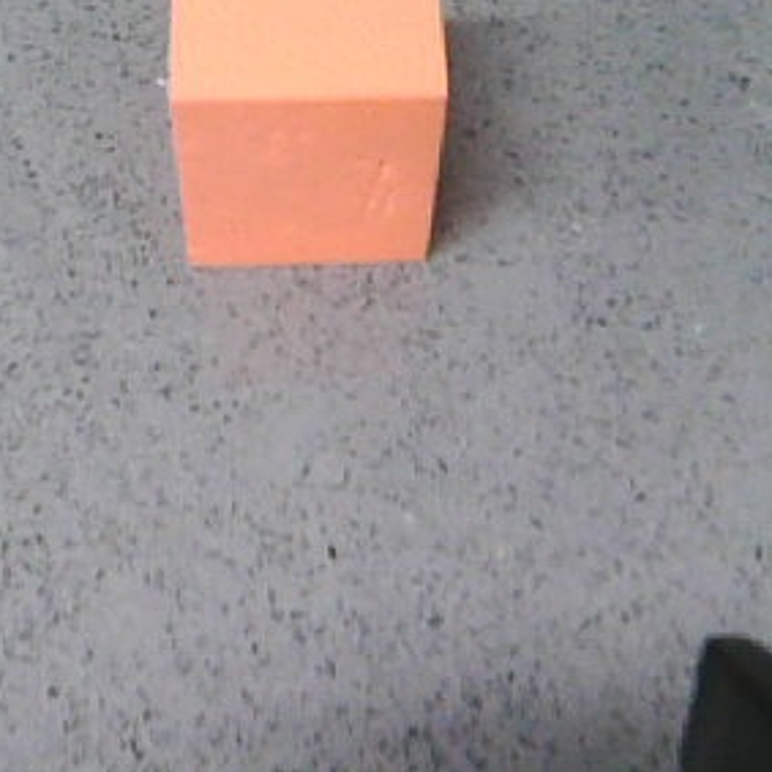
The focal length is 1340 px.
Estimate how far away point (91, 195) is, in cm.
35.1
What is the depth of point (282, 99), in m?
0.29
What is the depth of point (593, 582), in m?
0.30
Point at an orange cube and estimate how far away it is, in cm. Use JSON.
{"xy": [306, 12], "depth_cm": 29.7}
